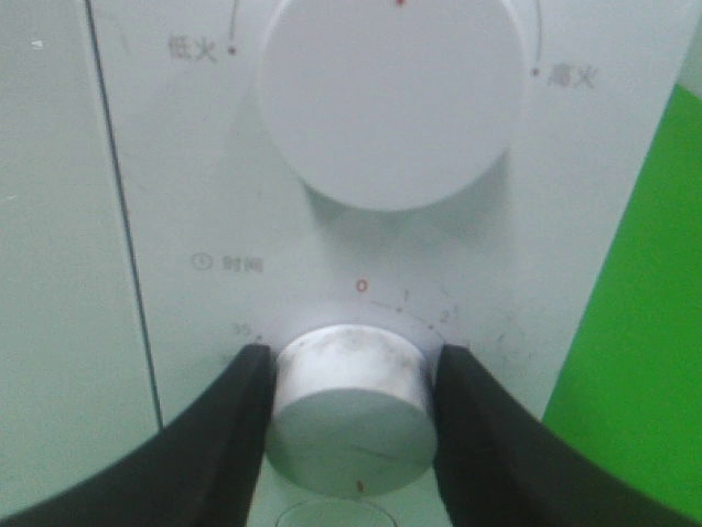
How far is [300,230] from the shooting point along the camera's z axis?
10.6 centimetres

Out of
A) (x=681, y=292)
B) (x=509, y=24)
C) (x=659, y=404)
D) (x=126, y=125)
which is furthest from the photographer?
(x=681, y=292)

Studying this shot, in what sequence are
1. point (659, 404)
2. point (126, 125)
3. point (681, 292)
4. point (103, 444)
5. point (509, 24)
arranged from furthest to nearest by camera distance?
point (681, 292), point (659, 404), point (103, 444), point (126, 125), point (509, 24)

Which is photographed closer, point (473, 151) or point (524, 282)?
point (473, 151)

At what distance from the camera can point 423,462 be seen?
0.386 feet

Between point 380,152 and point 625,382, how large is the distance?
10.41 inches

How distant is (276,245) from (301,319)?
0.019 meters

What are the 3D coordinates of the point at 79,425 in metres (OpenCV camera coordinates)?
(-0.067, 0.040, 0.140)

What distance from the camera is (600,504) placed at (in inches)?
2.68

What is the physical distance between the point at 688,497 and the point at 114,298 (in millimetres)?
245

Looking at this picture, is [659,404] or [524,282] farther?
[659,404]

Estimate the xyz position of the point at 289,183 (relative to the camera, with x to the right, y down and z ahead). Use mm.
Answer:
(-11, -15, 100)

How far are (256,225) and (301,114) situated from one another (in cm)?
3.5

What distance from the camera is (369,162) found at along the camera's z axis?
0.260ft

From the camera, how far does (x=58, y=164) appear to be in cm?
10.0

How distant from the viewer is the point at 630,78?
0.290 feet

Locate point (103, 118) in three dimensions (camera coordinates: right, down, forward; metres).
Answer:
(-0.042, -0.025, 0.094)

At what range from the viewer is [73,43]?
0.087 m

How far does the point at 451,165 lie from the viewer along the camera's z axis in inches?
3.13

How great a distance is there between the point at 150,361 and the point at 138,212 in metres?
0.039

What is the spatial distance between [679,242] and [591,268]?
35.9 cm

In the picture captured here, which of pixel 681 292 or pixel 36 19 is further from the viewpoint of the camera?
pixel 681 292

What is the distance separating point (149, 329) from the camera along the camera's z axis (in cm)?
12.2
